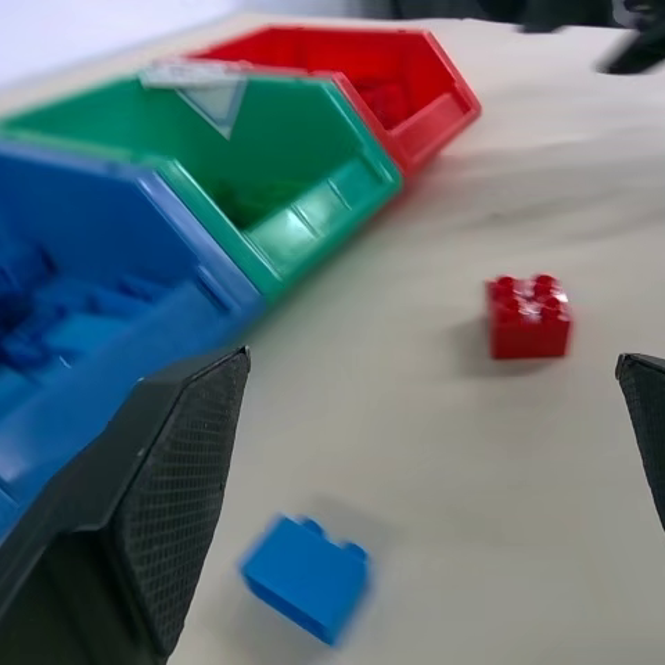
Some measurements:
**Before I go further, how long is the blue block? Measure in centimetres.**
3.3

